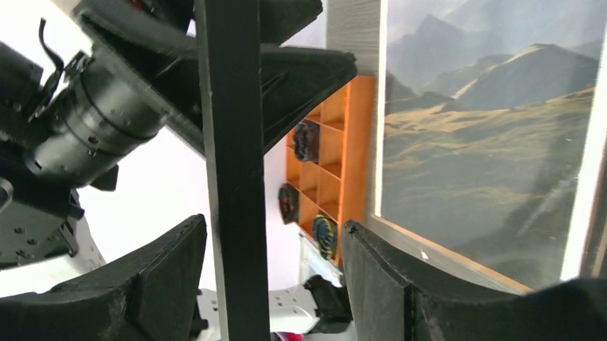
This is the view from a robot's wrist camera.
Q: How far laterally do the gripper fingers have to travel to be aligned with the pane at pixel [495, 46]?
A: Right 230 mm.
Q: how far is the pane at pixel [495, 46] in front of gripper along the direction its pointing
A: 251 mm.
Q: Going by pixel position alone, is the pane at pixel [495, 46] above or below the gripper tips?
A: Above.
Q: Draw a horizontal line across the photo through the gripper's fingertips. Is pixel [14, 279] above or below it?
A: Below.
